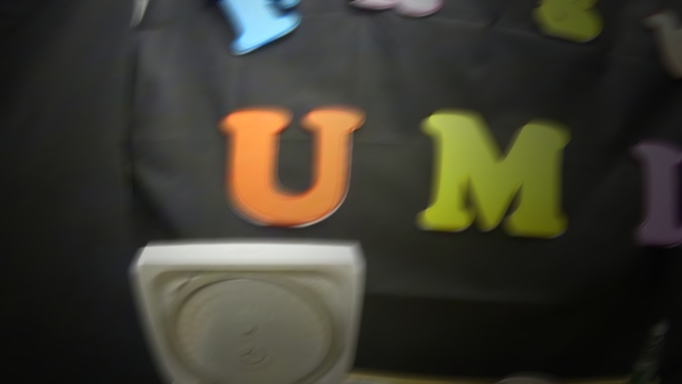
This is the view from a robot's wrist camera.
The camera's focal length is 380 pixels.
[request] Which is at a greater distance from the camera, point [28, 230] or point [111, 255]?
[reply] Point [111, 255]
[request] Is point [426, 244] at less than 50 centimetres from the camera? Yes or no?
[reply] No
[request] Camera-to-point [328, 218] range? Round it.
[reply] 80 centimetres
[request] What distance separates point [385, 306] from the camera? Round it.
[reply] 77 centimetres
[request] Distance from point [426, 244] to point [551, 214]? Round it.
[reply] 31 centimetres
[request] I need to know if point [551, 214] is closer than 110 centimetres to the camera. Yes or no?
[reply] Yes
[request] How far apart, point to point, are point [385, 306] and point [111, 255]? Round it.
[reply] 65 centimetres
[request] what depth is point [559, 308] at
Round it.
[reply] 73 centimetres
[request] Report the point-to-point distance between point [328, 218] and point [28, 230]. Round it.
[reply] 65 centimetres
